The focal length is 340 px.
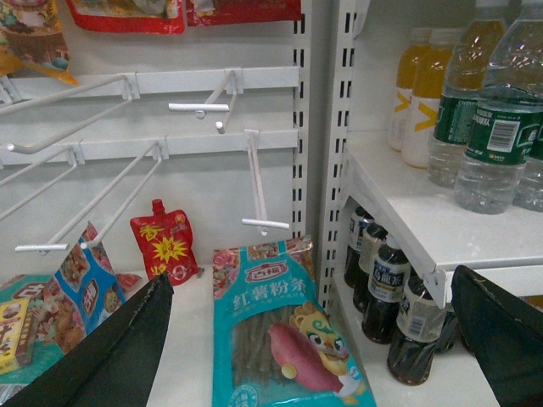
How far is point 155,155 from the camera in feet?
1.766

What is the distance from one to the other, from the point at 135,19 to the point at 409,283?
0.510m

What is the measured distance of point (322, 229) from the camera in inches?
27.81

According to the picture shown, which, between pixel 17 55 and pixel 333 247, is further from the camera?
pixel 333 247

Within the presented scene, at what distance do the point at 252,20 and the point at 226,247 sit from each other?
1.341 feet

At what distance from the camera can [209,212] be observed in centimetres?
64.2

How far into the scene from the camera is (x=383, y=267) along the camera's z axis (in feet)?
1.691

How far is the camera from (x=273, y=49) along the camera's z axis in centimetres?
51.6

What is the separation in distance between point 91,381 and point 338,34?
569 mm

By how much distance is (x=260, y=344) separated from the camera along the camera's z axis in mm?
476

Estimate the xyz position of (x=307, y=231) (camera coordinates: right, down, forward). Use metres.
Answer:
(0.059, 0.038, 0.723)

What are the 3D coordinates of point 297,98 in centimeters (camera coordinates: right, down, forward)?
(3.0, -19.4, 56.9)

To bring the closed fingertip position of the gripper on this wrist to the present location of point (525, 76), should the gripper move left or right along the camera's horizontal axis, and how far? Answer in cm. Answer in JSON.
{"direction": "right", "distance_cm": 22.4}

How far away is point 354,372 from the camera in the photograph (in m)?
0.446

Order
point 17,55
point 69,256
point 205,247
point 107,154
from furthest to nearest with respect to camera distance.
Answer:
point 205,247 > point 107,154 > point 17,55 > point 69,256

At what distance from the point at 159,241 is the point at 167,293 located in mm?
537

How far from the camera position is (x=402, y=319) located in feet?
1.568

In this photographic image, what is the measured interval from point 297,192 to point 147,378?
58.5cm

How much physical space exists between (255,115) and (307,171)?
0.509ft

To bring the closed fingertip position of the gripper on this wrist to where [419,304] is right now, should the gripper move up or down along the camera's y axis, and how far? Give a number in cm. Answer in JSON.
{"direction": "down", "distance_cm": 9.7}

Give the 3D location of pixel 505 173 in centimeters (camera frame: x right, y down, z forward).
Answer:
(24.0, -4.4, 35.8)

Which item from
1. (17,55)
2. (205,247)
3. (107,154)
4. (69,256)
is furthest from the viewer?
(205,247)

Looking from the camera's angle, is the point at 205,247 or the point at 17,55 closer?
the point at 17,55

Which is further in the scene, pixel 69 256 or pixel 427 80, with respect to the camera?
pixel 427 80

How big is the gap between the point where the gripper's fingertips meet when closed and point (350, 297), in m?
0.620

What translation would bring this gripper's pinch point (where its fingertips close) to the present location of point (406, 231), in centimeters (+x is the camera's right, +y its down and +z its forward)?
(12.9, -0.3, 26.7)

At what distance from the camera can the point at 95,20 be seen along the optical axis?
0.433 metres
